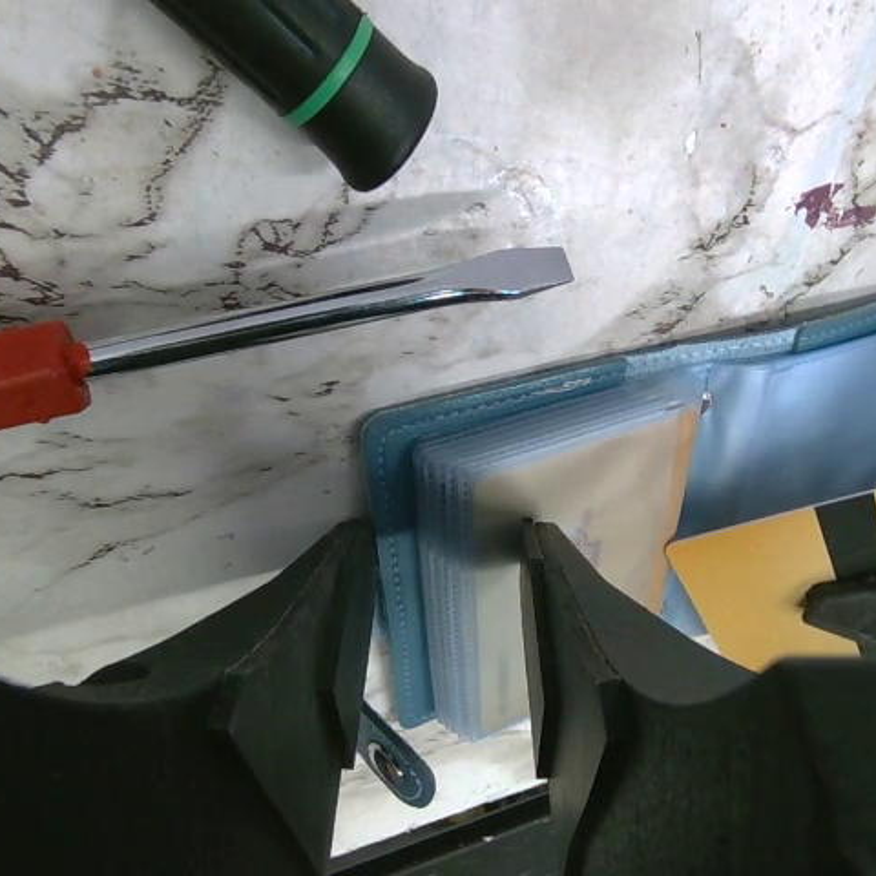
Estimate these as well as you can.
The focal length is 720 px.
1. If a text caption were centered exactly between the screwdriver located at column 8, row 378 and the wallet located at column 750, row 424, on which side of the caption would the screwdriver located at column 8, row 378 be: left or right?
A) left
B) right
A) left
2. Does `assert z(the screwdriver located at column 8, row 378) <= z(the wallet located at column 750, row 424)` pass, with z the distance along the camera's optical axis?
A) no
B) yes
B) yes
